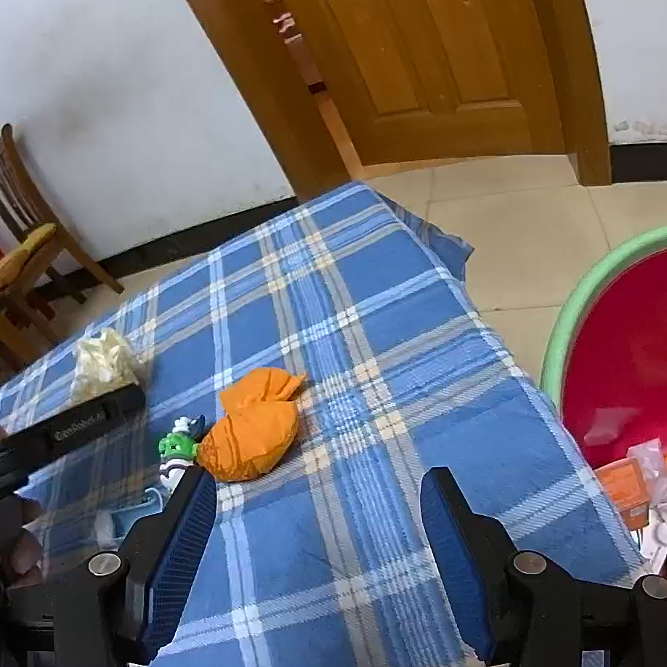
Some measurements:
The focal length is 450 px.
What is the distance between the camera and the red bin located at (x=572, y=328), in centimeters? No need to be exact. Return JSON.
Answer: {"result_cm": 22}
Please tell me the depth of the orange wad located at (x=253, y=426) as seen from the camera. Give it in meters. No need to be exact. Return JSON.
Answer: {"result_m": 0.20}
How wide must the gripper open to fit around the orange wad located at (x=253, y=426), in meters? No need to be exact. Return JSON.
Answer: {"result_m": 0.04}
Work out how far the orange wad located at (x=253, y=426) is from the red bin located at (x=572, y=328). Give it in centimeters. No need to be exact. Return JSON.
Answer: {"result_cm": 17}
